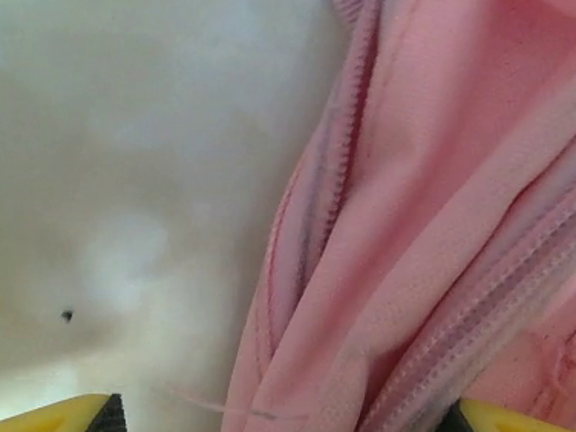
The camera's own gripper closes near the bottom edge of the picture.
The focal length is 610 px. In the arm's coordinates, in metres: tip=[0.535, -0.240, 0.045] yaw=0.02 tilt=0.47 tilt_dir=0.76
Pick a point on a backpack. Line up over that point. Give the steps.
Backpack: at (513, 189)
Spot straight below the gripper: (261, 405)
Gap right in the image ≈ 0.034 m
Gap up in the image ≈ 0.038 m
Image right, in the arm's axes = (cos(yaw), sin(yaw)) = (cos(0.02), sin(0.02)) = (1.000, 0.020)
Image up, in the arm's axes = (-sin(yaw), cos(yaw)) = (-0.020, 1.000)
Move = gap right · image right + gap up · image up = 0.034 · (1.000, 0.020) + 0.038 · (-0.020, 1.000) = (0.033, 0.039) m
Target = tip + move = (0.535, -0.240) + (0.033, 0.039) = (0.568, -0.201) m
Length of the move = √(0.033² + 0.039²) = 0.051 m
Lined up before the move (within 0.02 m)? 0.051 ≥ 0.02, so no
